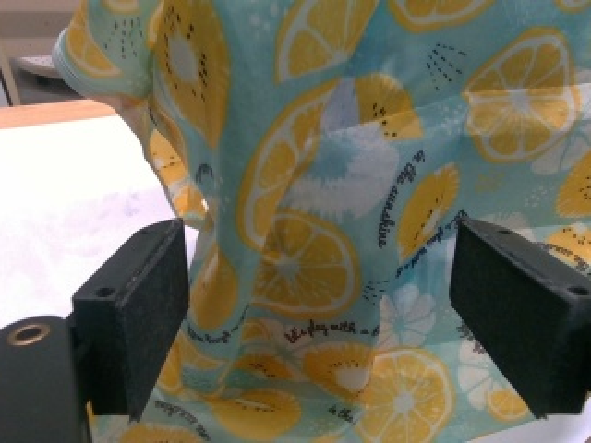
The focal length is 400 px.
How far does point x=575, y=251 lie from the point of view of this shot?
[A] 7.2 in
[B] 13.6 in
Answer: [A]
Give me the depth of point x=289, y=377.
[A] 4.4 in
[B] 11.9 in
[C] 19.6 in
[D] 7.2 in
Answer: [D]
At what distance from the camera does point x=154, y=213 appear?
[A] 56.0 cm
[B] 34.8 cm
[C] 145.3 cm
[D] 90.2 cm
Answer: [B]
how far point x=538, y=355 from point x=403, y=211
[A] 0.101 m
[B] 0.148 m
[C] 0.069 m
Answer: [C]
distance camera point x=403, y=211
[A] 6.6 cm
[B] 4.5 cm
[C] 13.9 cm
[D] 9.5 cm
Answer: [C]
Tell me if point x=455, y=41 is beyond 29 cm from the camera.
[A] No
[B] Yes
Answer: [A]
